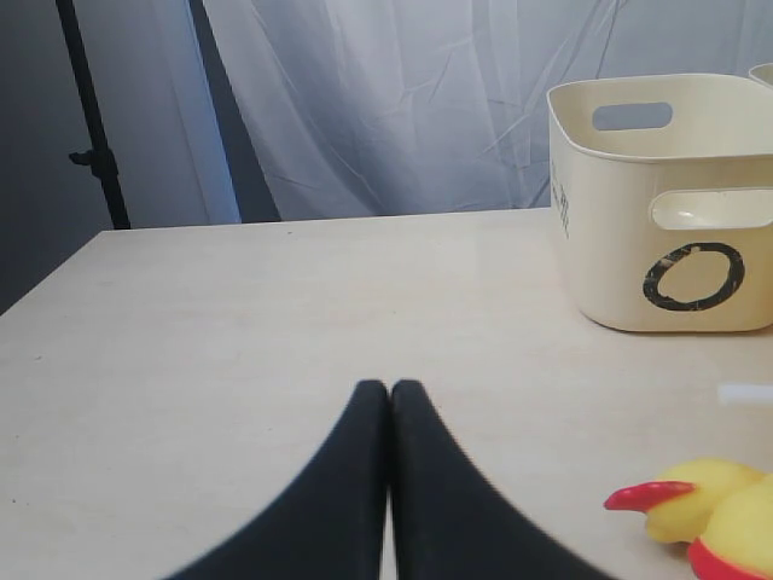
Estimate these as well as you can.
In the gripper's forward direction, the gap from the tips to the rubber chicken measures 0.109m.
Lining the jaws up with the rubber chicken requires a translation of 0.142m right and 0.120m down.
